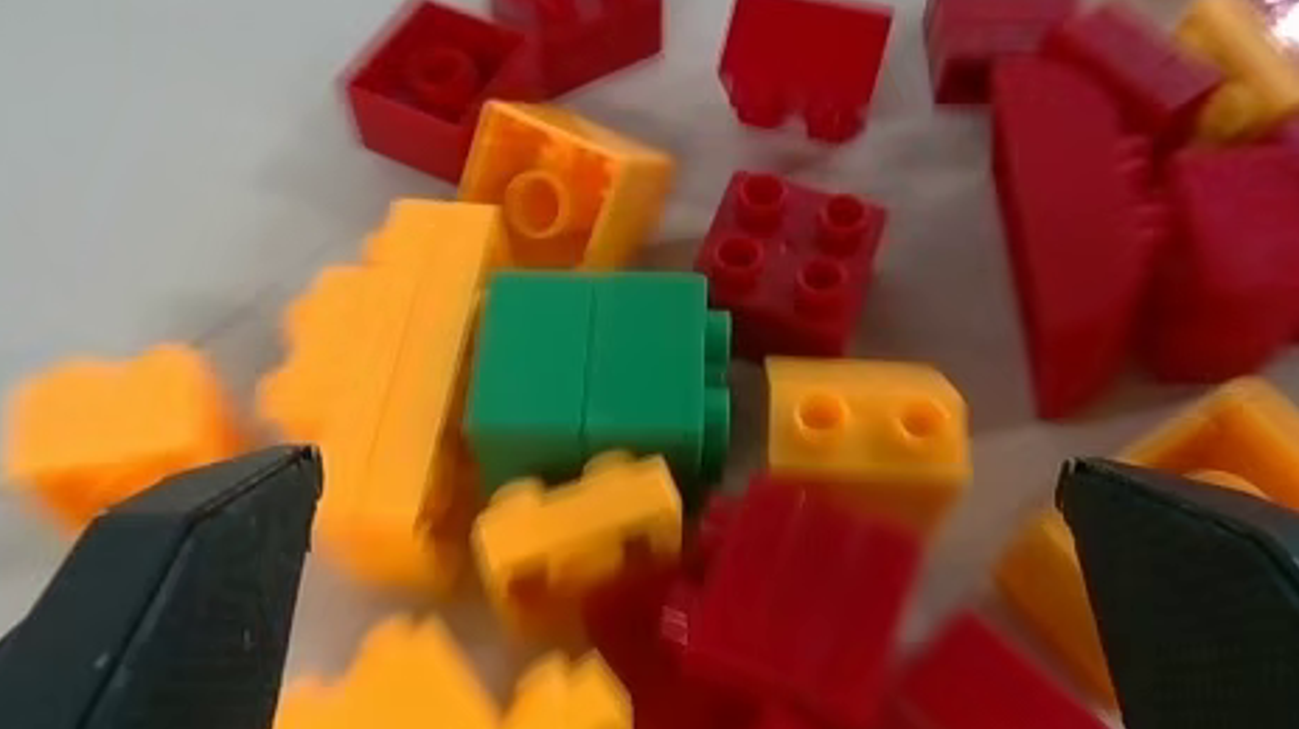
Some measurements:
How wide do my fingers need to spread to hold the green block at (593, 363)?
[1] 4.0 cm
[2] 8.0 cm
[1]
